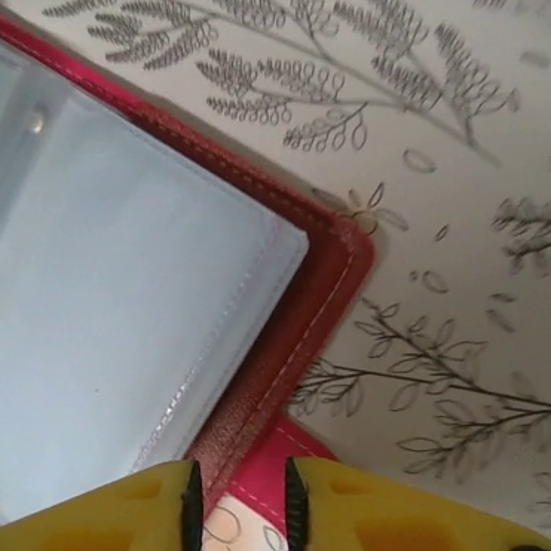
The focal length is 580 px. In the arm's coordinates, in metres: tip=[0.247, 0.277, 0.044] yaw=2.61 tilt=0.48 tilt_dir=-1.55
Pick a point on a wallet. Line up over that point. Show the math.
Wallet: pixel (23, 272)
Going straight down, the gripper lands at: (280, 429)
Gap right in the picture ≈ -0.055 m
Gap up in the picture ≈ 0.034 m
Picture right, in the arm's axes = (cos(yaw), sin(yaw)) = (cos(2.61), sin(2.61)) = (-0.862, 0.507)
Picture up, in the arm's axes = (-sin(yaw), cos(yaw)) = (-0.507, -0.862)
Move = gap right · picture right + gap up · picture up = -0.055 · (-0.862, 0.507) + 0.034 · (-0.507, -0.862) = (0.030, -0.057) m
Target = tip + move = (0.247, 0.277) + (0.030, -0.057) = (0.277, 0.220) m
Distance to move = √(0.030² + (-0.057)²) = 0.064 m
Lined up to begin with (within 0.02 m)? 0.064 ≥ 0.02, so no
